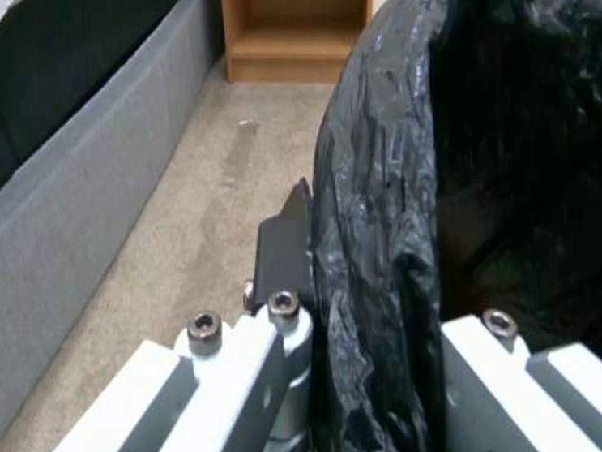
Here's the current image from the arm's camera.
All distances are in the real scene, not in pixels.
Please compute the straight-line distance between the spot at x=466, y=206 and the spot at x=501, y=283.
1.5 in.

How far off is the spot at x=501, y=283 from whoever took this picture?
8.4 in.

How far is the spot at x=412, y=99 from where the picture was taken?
4.2 in.

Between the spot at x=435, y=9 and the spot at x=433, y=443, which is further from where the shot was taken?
The spot at x=435, y=9.

